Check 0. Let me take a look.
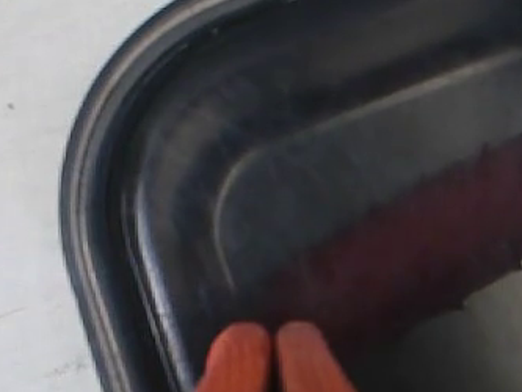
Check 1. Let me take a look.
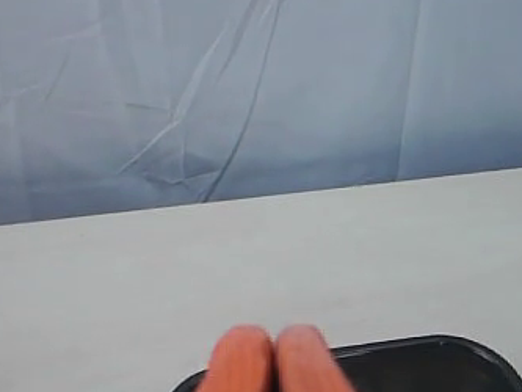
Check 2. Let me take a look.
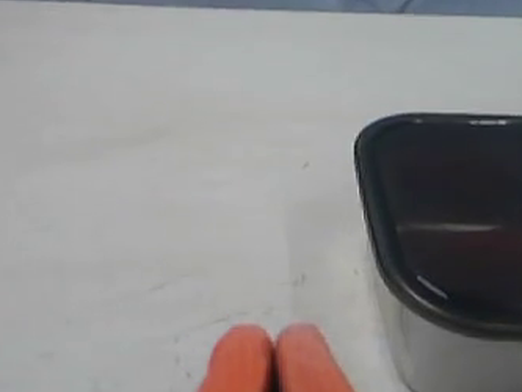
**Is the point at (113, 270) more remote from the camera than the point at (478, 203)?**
yes

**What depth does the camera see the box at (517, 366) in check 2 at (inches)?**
12 inches.

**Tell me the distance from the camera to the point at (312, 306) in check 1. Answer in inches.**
25 inches or so.

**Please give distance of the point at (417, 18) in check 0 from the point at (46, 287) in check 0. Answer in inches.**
approx 4 inches

